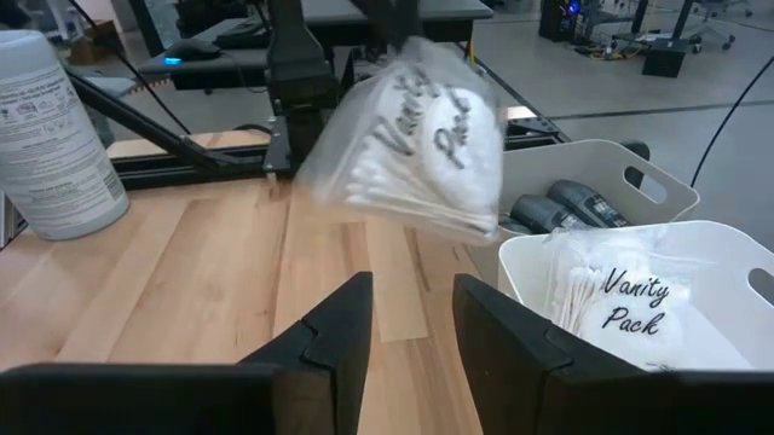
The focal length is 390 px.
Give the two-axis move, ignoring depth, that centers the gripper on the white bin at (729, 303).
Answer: 26.4 centimeters to the right, then 11.4 centimeters down
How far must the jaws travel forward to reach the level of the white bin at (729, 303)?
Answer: Approx. 17.0 centimeters
